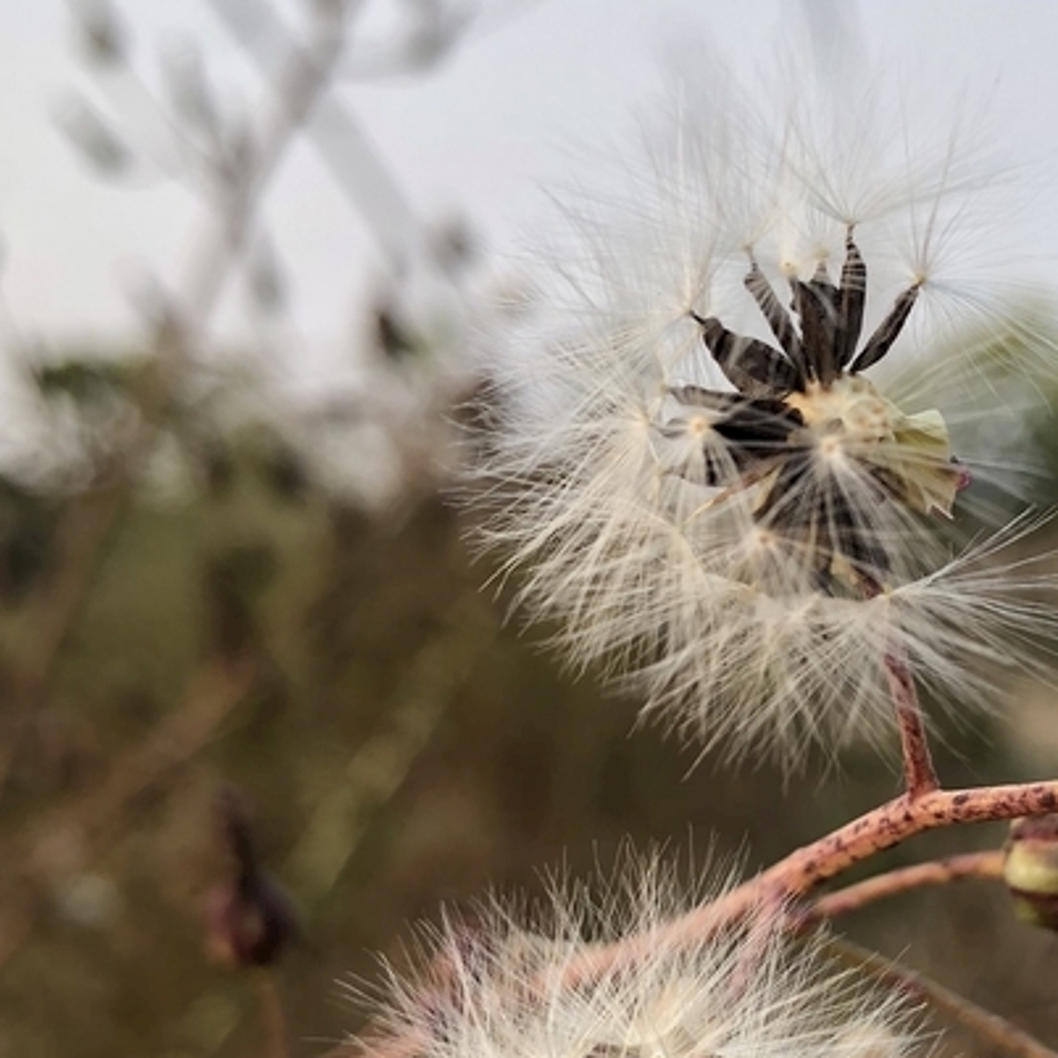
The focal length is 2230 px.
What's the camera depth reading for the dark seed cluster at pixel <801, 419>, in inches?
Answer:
In this image, the depth of the dark seed cluster at pixel <801, 419> is roughly 3.4 inches.
